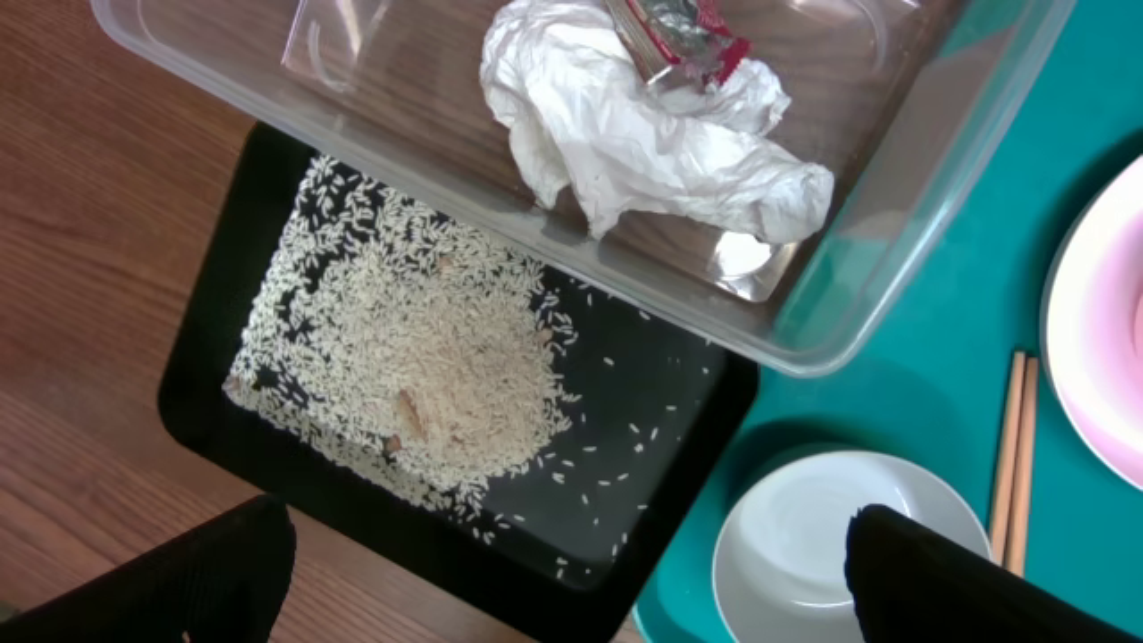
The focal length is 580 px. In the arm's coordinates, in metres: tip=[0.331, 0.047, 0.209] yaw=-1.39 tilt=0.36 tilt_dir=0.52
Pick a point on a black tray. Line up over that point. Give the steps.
Black tray: pixel (574, 608)
Spot straight below the gripper: (622, 338)
Offset right in the image: about -0.023 m
Offset up in the image: about -0.153 m
Image right, in the arm's axes = (cos(yaw), sin(yaw)) = (cos(-1.39), sin(-1.39)) = (0.180, -0.984)
Image up, in the arm's axes = (-sin(yaw), cos(yaw)) = (0.984, 0.180)
Move = offset right * image right + offset up * image up = -0.023 * (0.180, -0.984) + (-0.153) * (0.984, 0.180) = (-0.155, -0.005) m
Target = tip + move = (0.331, 0.047) + (-0.155, -0.005) = (0.176, 0.042) m
Length of the move = sqrt((-0.155)^2 + (-0.005)^2) = 0.155 m
Lined up before moving (within 0.02 m)? 0.155 >= 0.02, so no
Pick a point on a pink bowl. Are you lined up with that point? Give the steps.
Pink bowl: pixel (1093, 300)
Spot straight below the gripper: (622, 338)
Offset right in the image: about 0.215 m
Offset up in the image: about 0.027 m
Image right, in the arm's axes = (cos(yaw), sin(yaw)) = (cos(-1.39), sin(-1.39)) = (0.180, -0.984)
Image up, in the arm's axes = (-sin(yaw), cos(yaw)) = (0.984, 0.180)
Move = offset right * image right + offset up * image up = 0.215 * (0.180, -0.984) + 0.027 * (0.984, 0.180) = (0.065, -0.207) m
Target = tip + move = (0.331, 0.047) + (0.065, -0.207) = (0.396, -0.160) m
Length of the move = sqrt(0.065^2 + (-0.207)^2) = 0.217 m
Lined up (within 0.02 m)? 0.217 >= 0.02, so no
